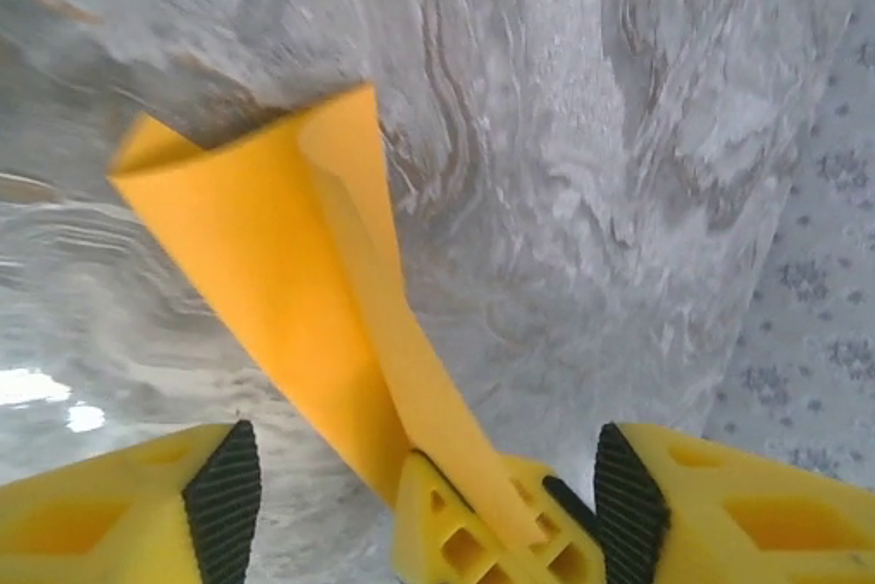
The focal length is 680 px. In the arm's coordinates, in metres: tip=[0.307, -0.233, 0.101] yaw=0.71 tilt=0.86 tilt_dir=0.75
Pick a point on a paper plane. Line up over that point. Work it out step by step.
Paper plane: pixel (288, 255)
Going straight down, the gripper lands at: (113, 255)
Error right in the picture ~ 0.043 m
Error up in the picture ~ -0.014 m
Picture right, in the arm's axes = (cos(yaw), sin(yaw)) = (cos(0.71), sin(0.71)) = (0.758, 0.652)
Picture up, in the arm's axes = (-sin(yaw), cos(yaw)) = (-0.652, 0.758)
Move = error right * picture right + error up * picture up = 0.043 * (0.758, 0.652) + (-0.014) * (-0.652, 0.758) = (0.042, 0.017) m
New position = tip + move = (0.307, -0.233) + (0.042, 0.017) = (0.349, -0.216) m
Length of the move = sqrt(0.042**2 + 0.017**2) = 0.045 m
Lined up before the move (within 0.02 m)? 0.045 >= 0.02, so no
